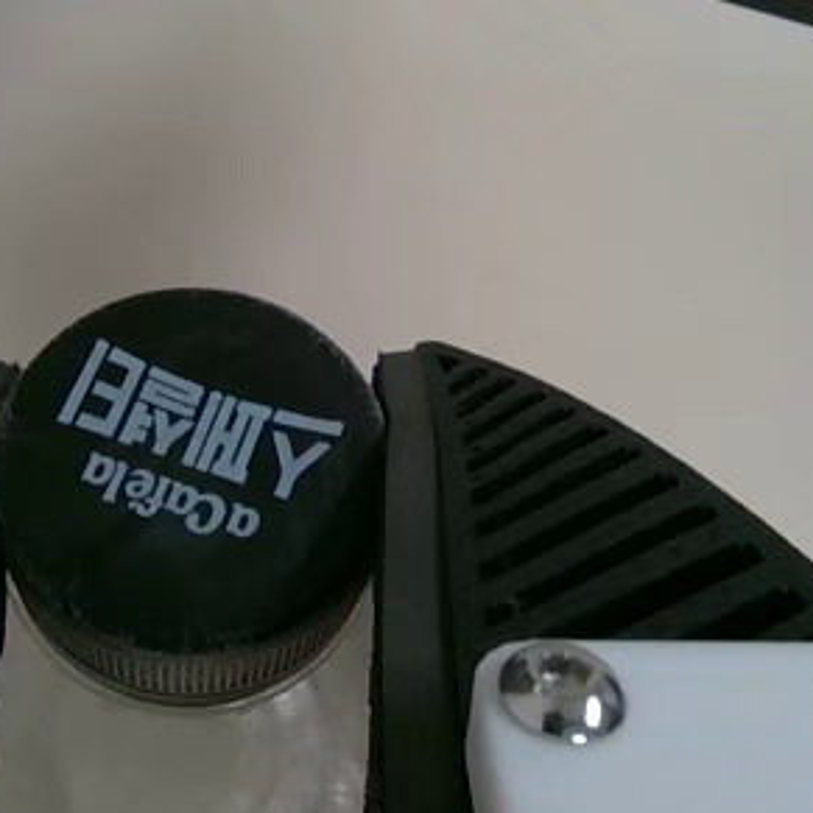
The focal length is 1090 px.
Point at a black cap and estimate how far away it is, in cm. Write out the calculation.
Location: (191, 437)
Endpoints: (187, 291), (187, 702)
Apparent size = 702 - 291 = 411 px
Physical size ≈ 4.1 cm
Distance = focal length · physical size / apparent size = 1090 · 4.1 / 411 = 10.9 cm
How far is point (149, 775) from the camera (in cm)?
11.6
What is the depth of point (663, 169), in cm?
37.4
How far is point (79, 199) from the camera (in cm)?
35.6
